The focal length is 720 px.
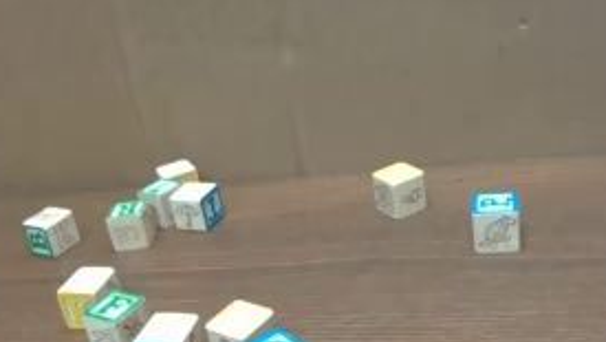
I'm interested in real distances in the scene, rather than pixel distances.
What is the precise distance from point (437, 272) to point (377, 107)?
196 millimetres

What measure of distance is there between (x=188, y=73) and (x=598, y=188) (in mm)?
356

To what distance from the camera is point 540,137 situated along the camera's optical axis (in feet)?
1.985

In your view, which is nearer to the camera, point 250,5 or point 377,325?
point 377,325

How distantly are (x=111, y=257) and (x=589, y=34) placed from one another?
414 millimetres

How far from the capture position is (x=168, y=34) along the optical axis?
636 mm

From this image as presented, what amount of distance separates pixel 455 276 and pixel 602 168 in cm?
19.1

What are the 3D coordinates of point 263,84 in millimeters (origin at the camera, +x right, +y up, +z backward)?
(-36, 75, -637)

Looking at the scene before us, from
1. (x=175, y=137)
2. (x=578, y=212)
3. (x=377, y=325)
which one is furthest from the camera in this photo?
(x=175, y=137)

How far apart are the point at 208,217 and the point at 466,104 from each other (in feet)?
0.768

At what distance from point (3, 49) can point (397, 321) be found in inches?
18.72

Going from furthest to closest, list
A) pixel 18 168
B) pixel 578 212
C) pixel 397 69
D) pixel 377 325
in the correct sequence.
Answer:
1. pixel 18 168
2. pixel 397 69
3. pixel 578 212
4. pixel 377 325

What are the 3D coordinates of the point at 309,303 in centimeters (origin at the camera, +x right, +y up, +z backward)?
(0.4, -8.6, -46.1)

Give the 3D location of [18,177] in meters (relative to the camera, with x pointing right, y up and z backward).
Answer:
(-0.301, -0.007, -0.747)

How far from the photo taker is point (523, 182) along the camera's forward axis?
576 mm

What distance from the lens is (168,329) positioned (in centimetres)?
40.5

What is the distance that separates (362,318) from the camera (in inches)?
17.18

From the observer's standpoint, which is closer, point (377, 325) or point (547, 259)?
point (377, 325)

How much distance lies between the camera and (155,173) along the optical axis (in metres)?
0.702

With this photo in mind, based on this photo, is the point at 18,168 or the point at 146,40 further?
the point at 18,168

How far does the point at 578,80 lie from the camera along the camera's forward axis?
58.0cm

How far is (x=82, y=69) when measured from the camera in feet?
2.200

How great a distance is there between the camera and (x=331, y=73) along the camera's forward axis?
619 millimetres
